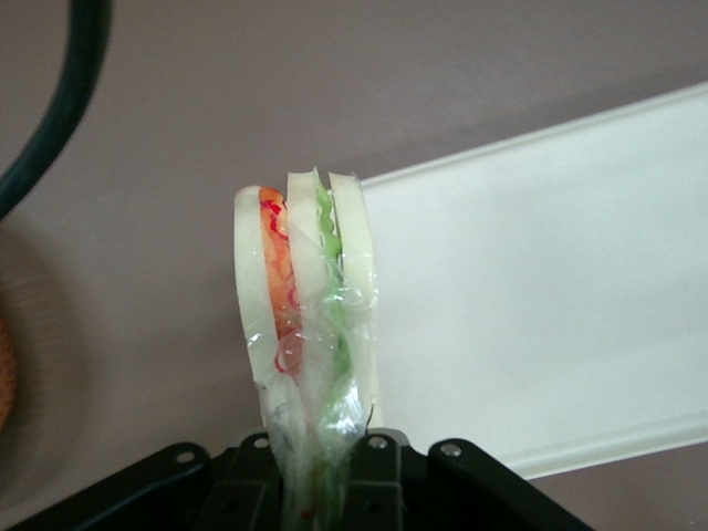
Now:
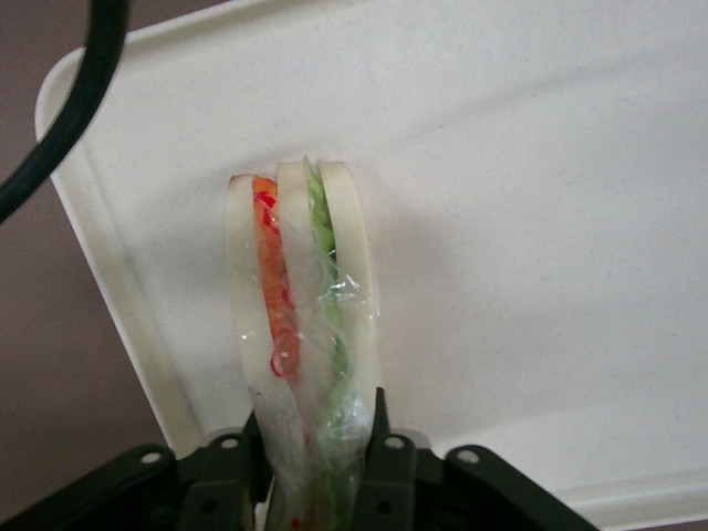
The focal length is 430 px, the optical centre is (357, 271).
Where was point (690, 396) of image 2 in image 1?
[618, 380]
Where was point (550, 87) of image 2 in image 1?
[521, 212]
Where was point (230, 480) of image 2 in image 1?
on the gripper
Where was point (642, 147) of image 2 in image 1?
[571, 241]
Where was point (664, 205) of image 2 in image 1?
[587, 270]
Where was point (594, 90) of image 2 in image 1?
[544, 213]
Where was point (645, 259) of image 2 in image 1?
[581, 300]
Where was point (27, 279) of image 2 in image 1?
[229, 319]
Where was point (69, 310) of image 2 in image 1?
hidden
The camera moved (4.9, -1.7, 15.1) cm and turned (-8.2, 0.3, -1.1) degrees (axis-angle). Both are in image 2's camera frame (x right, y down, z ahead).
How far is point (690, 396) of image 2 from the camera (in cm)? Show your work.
Match in image 1: (618, 380)
Lens distortion: small
With the camera's turn undone = (618, 380) rotated by (8.2, -0.3, 1.1) degrees = (607, 321)
Shift in x = 607 - 690 = -83 px
Pixels from centre = 607 - 357 = 250 px
Depth = (focal length × move right - pixels from centre × move ahead) / shift = (430 × 4.9 - 250 × 15.1) / (-83) = (2107 - 3775) / (-83) = -1668 / (-83) = 20.1 cm
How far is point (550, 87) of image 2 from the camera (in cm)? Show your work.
Match in image 1: (521, 212)
Lens distortion: small
With the camera's turn undone = (521, 212) rotated by (8.2, -0.3, 1.1) degrees = (525, 151)
Shift in y = 151 - 87 = 64 px
Pixels from centre = 151 - 271 = -120 px
Depth = (focal length × move down - pixels from centre × move ahead) / shift = (430 × (-1.7) - (-120) × 15.1) / 64 = (-731 - (-1812)) / 64 = 1081 / 64 = 16.9 cm
